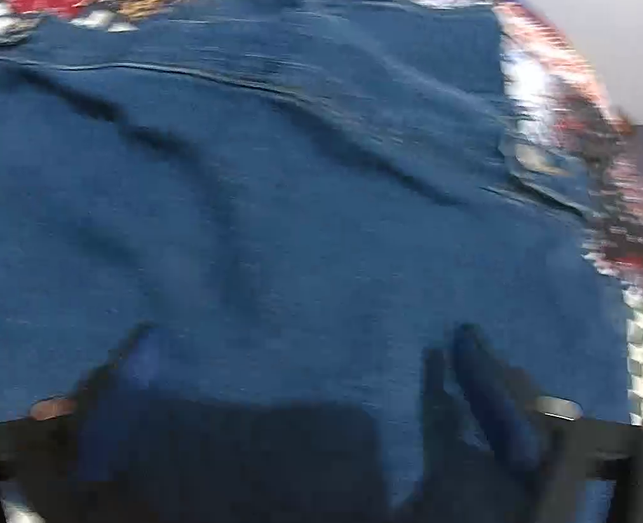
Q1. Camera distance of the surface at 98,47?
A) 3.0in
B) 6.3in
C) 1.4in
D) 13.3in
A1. B) 6.3in

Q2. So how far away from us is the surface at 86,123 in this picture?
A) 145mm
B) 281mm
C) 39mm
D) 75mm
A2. A) 145mm

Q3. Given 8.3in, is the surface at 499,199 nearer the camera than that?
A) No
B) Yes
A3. B) Yes

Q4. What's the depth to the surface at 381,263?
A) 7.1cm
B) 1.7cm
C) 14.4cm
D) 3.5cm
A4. C) 14.4cm

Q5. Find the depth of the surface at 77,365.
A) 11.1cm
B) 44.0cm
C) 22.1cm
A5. A) 11.1cm

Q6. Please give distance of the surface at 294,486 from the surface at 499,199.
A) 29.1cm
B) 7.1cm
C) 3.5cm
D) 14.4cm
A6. D) 14.4cm

